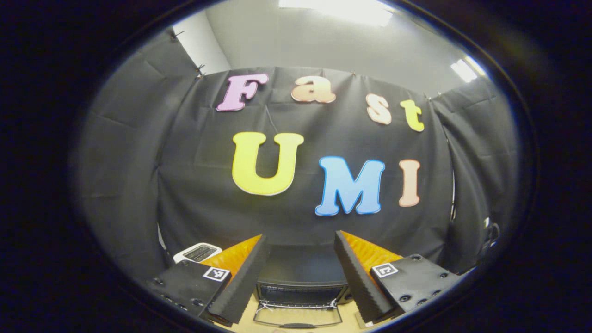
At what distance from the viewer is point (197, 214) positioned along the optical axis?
610 millimetres

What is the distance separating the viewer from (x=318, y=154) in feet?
2.291

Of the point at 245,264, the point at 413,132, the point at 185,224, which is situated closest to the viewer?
the point at 245,264

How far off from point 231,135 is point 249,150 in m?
0.149

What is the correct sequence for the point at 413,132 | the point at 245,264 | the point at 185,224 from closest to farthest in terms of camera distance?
the point at 245,264, the point at 185,224, the point at 413,132

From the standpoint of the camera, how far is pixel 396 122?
29.23 inches

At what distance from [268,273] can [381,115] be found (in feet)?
3.382

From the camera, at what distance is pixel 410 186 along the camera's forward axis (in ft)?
2.239

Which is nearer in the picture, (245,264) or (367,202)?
(245,264)

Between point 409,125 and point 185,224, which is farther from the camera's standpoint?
point 409,125

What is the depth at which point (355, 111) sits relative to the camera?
73.8 centimetres

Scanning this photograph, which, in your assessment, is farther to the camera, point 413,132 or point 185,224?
point 413,132

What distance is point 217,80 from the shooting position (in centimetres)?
75.4

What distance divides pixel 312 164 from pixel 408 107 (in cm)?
88.3

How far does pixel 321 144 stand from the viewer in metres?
0.706

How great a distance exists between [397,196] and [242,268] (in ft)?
2.799

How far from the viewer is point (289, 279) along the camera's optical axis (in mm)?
328

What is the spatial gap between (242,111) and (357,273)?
863mm

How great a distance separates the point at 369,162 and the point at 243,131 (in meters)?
0.675

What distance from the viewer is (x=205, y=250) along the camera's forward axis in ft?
1.449

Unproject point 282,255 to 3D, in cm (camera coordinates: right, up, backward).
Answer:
(-5.9, -39.3, -49.8)

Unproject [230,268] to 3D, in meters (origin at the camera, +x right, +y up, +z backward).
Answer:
(-0.047, -0.080, -0.075)

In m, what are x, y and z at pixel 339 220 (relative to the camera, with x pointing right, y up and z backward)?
(0.205, -0.282, -0.652)
